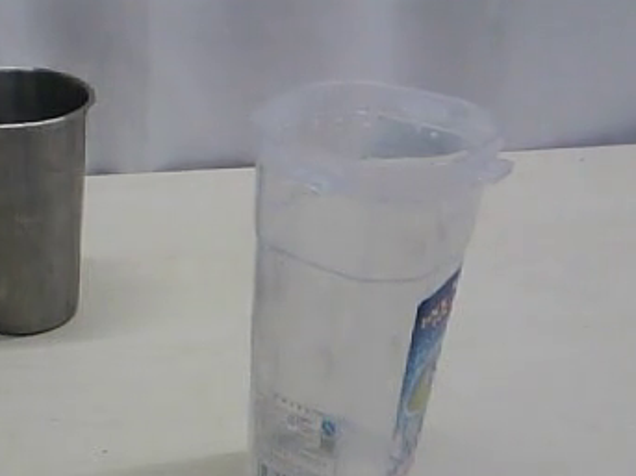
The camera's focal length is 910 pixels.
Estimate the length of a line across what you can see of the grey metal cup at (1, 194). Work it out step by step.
Actual size ≈ 14.0 cm
Edge pixels: (1, 69), (1, 332)
Size in the image = 332 - 69 = 263 px
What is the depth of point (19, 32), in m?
0.613
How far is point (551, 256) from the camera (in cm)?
59.0
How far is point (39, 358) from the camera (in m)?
0.477
